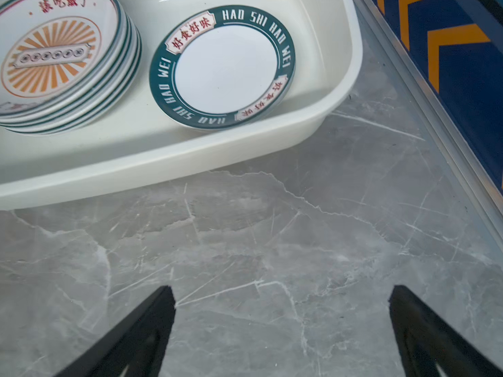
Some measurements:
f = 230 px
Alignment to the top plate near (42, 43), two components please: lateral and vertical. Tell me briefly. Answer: Move 12.1 in to the left and 3.5 in up.
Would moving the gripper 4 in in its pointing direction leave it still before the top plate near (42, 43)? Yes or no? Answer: yes
